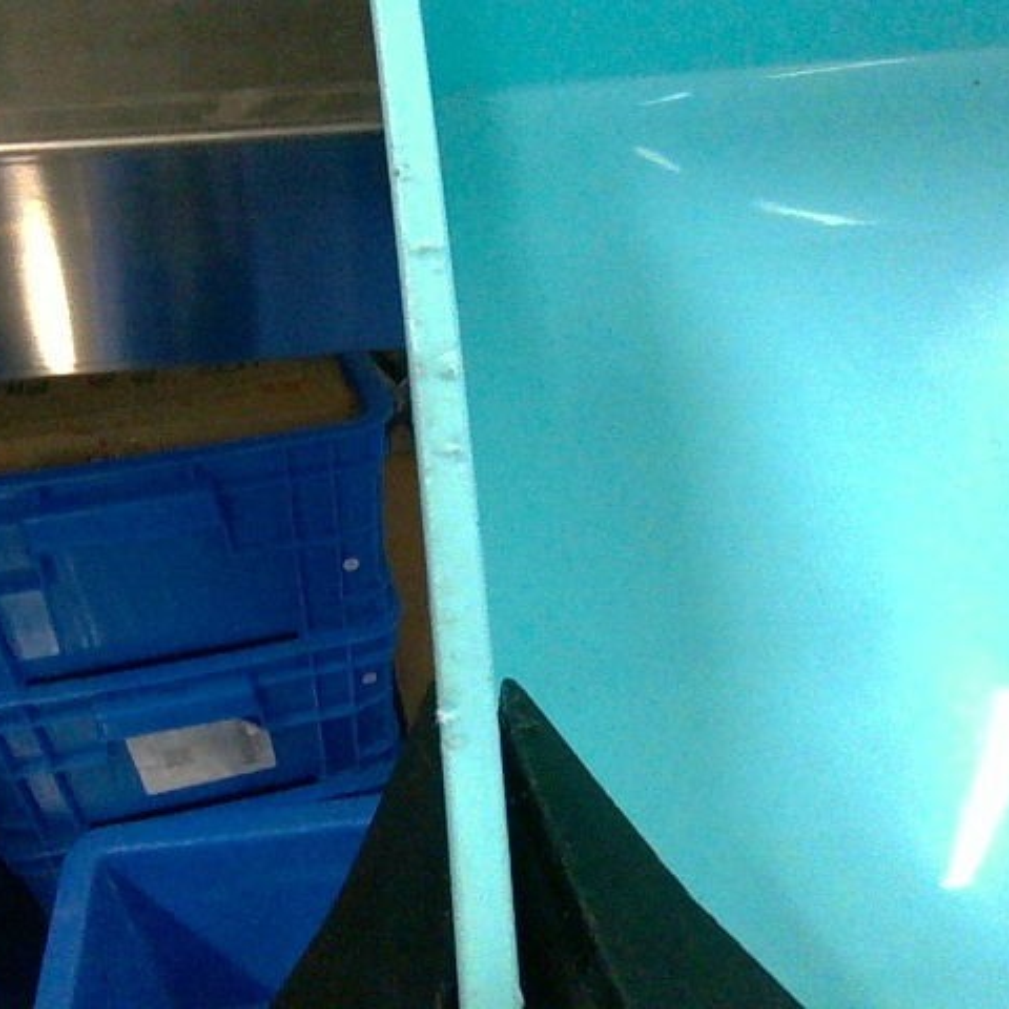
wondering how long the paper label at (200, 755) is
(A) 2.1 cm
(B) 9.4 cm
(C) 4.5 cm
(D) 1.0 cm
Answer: B
